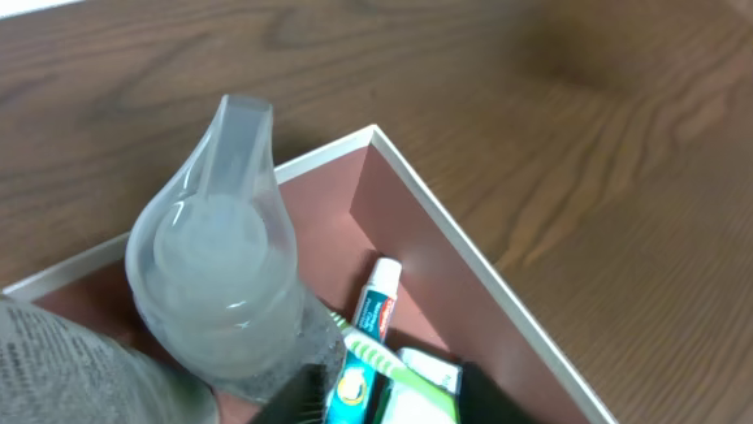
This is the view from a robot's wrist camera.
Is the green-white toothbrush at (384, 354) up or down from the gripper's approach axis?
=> down
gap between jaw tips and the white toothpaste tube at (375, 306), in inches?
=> 5.7 in
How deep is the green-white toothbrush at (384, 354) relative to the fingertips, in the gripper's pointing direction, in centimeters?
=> 9.8 cm
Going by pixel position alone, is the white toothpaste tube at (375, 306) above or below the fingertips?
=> above
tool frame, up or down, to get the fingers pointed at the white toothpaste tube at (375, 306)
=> down
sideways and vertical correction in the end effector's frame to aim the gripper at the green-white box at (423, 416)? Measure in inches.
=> right: 0.9 in / down: 4.0 in
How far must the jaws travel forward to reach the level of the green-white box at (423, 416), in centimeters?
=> 7.8 cm
